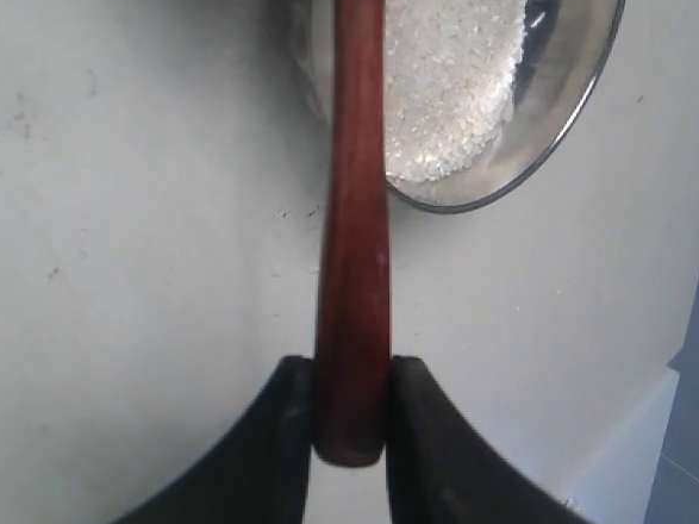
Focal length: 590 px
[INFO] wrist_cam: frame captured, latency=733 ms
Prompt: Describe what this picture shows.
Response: A dark gripper holds a reddish-brown handle over a pale surface, with a shiny round bowl of white grains partly behind it.

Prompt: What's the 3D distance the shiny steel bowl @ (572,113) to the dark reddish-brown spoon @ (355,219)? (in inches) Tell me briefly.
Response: From the shiny steel bowl @ (572,113) to the dark reddish-brown spoon @ (355,219) it is 6 in.

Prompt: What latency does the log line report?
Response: The log line reports a latency of 733 ms.

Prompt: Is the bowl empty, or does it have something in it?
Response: The bowl has something in it.

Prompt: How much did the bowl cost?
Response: I can't tell the bowl's price from the photo.

